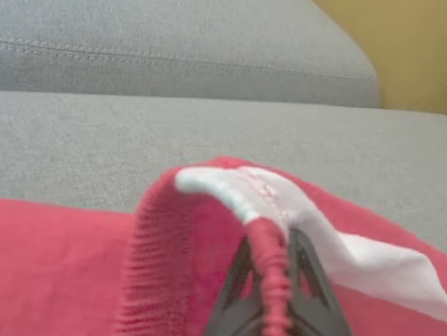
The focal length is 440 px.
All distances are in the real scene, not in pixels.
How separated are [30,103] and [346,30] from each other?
0.60 meters

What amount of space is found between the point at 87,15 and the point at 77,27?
0.062 feet

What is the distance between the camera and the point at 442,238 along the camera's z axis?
0.25 meters

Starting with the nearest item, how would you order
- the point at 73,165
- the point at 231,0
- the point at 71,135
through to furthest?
the point at 73,165, the point at 71,135, the point at 231,0

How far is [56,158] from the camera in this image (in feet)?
0.73

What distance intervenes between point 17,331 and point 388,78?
64.9 centimetres

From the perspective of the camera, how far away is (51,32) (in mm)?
411

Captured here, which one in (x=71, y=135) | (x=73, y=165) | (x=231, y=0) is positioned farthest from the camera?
(x=231, y=0)

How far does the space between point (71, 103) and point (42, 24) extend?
6.80 inches

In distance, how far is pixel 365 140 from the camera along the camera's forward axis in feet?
1.12

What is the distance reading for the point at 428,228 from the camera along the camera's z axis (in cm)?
25.8

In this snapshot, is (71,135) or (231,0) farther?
(231,0)

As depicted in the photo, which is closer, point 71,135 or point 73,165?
point 73,165

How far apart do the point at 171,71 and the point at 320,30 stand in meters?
0.26

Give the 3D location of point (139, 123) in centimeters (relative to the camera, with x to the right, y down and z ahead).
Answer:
(-5.0, -2.7, 27.5)

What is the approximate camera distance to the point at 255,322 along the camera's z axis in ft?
0.24

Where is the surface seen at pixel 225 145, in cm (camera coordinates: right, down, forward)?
(0.2, -1.4, 27.2)

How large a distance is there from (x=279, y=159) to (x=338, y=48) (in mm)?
375

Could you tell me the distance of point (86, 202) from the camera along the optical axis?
198mm

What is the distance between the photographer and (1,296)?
129 mm

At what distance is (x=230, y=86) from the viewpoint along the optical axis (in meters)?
0.49

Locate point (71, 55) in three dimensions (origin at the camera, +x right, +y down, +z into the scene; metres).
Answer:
(-0.133, -0.099, 0.414)
